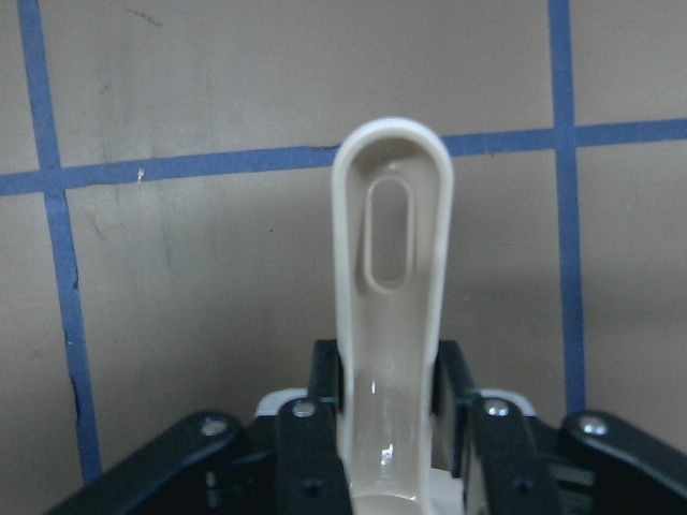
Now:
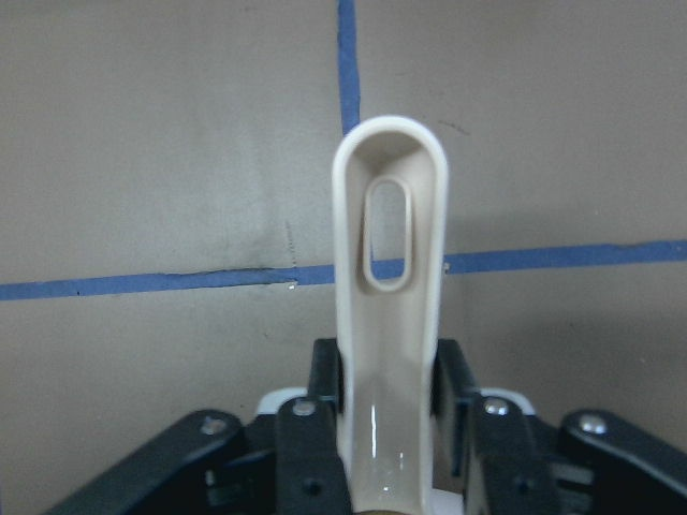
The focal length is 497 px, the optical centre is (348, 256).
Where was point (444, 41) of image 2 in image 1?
out of view
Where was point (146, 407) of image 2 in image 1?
out of view
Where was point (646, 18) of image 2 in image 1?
out of view
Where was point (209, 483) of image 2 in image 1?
on the gripper
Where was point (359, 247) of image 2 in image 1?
moved
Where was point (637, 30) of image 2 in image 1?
out of view
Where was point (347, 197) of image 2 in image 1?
moved
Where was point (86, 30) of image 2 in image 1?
out of view
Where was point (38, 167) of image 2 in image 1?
out of view
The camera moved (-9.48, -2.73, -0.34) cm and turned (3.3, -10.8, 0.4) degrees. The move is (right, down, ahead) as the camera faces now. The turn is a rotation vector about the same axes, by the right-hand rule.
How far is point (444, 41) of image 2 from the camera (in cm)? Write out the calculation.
In image 1: out of view, so can't triangulate
Depth by eye ≈ 25.1 cm
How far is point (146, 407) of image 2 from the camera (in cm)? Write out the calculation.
In image 1: out of view, so can't triangulate
Depth by eye ≈ 27.7 cm
